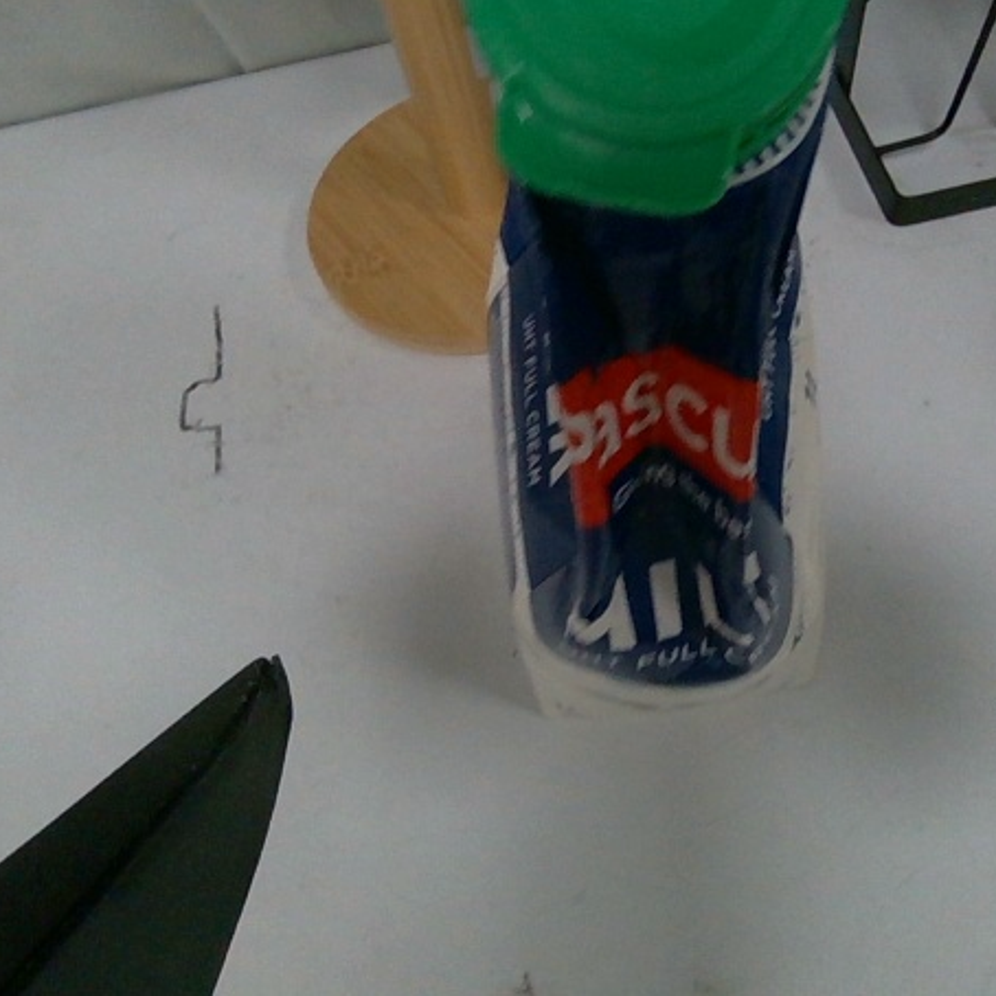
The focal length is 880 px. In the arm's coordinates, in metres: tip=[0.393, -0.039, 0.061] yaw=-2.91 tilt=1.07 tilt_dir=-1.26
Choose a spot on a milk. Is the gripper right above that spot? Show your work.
Milk: pixel (650, 448)
Where the gripper would land: (649, 853)
Error right in the image ≈ 0.003 m
Error up in the image ≈ 0.019 m
Image right, in the arm's axes = (cos(yaw), sin(yaw)) = (cos(-2.91), sin(-2.91)) = (-0.973, -0.230)
Image up, in the arm's axes = (-sin(yaw), cos(yaw)) = (0.230, -0.973)
Move = error right * image right + error up * image up = 0.003 * (-0.973, -0.230) + 0.019 * (0.230, -0.973) = (0.001, -0.019) m
Target = tip + move = (0.393, -0.039) + (0.001, -0.019) = (0.394, -0.058) m
Length of the move = sqrt(0.001^2 + (-0.019)^2) = 0.019 m
Lined up (within 0.02 m)? 0.019 < 0.02, so yes
